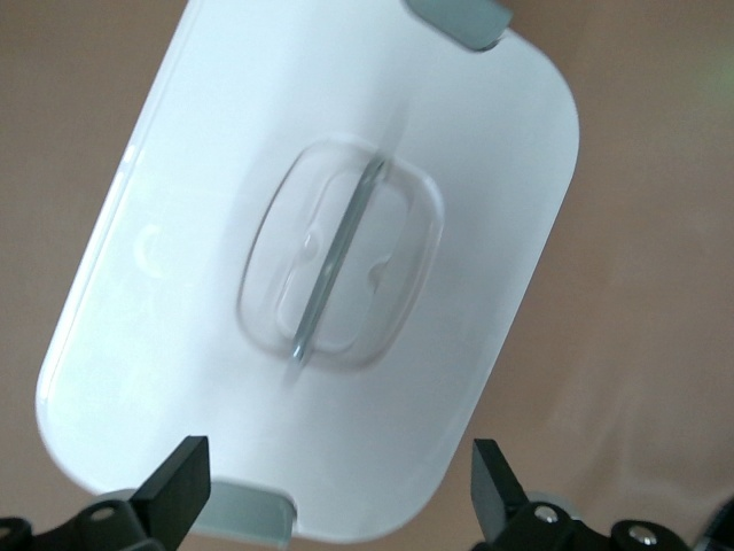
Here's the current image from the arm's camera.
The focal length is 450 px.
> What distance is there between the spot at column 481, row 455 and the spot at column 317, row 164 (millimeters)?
169 mm
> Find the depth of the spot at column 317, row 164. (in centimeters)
24.1 cm
